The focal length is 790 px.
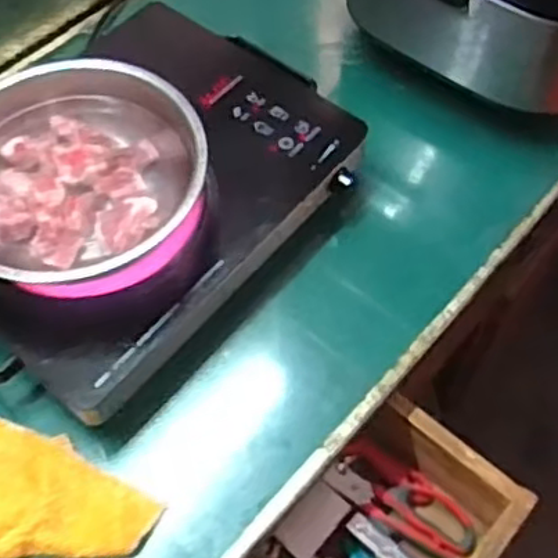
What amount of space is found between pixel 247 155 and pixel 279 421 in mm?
268

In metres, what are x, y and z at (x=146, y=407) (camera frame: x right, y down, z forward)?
(-0.121, 0.116, 0.739)

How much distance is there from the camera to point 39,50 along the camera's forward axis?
98.1 cm

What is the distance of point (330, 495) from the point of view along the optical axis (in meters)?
0.818

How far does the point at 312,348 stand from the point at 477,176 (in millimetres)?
333

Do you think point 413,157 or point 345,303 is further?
point 413,157

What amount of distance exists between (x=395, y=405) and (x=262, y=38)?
577 mm

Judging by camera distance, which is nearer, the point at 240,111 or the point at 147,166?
the point at 147,166

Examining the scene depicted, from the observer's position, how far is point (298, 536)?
2.603ft

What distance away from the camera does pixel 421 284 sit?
2.675 feet

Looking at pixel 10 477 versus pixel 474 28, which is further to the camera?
pixel 474 28

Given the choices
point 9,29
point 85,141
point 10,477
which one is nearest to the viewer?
point 10,477

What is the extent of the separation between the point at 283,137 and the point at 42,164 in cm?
24.0

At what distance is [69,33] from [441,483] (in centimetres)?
70.1

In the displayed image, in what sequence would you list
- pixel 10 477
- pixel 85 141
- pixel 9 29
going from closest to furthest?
pixel 10 477
pixel 85 141
pixel 9 29

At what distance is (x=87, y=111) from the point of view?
0.771 metres

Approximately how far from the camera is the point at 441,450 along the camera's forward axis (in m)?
0.789

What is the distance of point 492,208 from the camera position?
0.950 metres

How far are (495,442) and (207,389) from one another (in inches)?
35.77

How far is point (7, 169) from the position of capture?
74.7cm

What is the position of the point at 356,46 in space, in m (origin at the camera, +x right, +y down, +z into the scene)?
(0.099, -0.296, 0.977)

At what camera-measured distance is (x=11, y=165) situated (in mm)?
750

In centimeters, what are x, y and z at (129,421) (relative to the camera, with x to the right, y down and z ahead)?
(-13.3, 12.6, 72.5)
